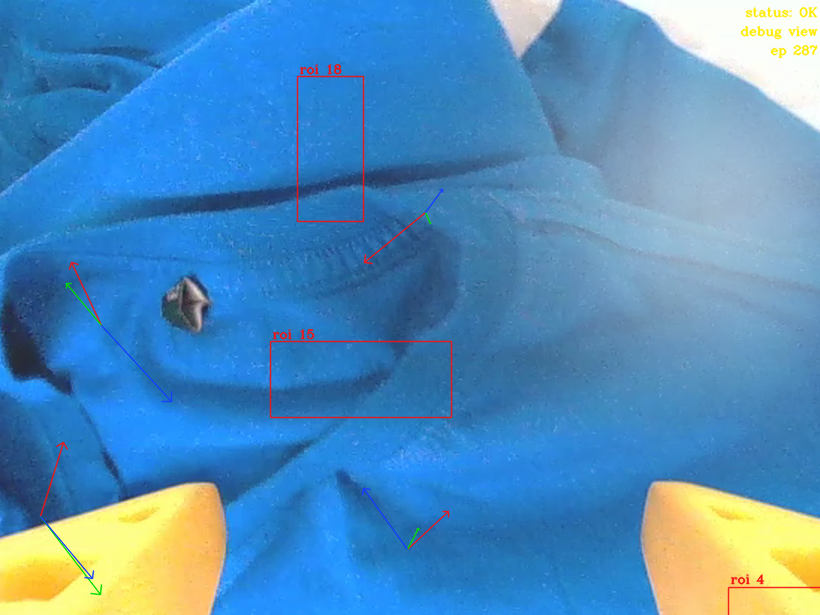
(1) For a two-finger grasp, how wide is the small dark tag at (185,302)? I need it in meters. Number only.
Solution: 0.015
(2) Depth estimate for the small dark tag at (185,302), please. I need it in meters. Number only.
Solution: 0.176
